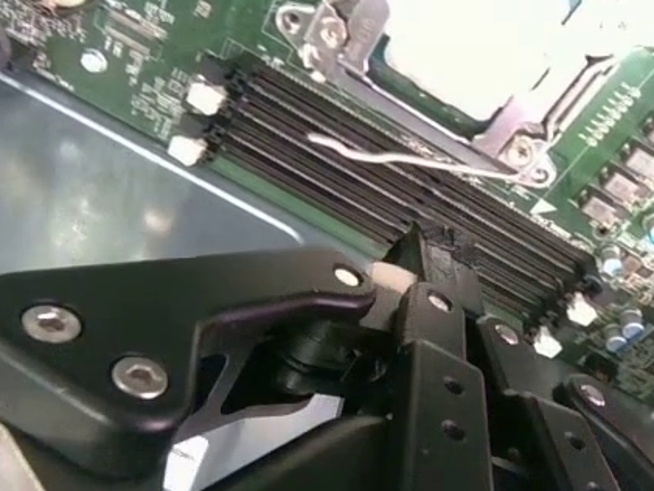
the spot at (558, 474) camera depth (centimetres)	7.9
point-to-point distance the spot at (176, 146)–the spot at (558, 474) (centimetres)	16.3
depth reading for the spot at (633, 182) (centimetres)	19.3
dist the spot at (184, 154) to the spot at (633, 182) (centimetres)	14.6
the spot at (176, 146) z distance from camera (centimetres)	20.7
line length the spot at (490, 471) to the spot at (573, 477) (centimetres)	1.4
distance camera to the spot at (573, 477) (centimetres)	7.8
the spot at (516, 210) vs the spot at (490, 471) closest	spot at (490, 471)
